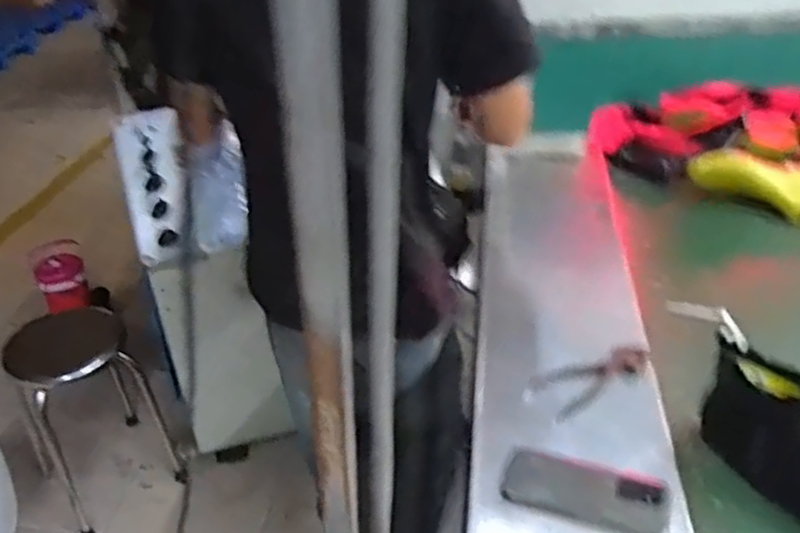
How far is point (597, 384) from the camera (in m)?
0.92
